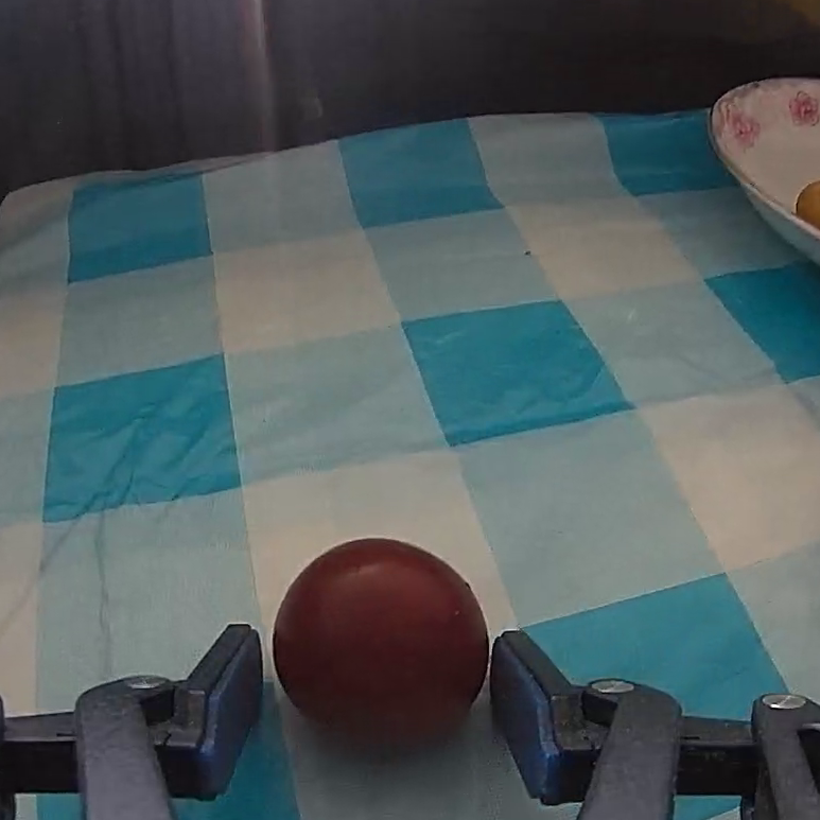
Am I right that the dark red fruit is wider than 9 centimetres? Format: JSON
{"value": false}
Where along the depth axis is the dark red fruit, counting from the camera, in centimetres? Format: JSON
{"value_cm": 12.4}
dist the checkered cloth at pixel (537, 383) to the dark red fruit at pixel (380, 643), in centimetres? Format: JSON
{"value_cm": 11.9}
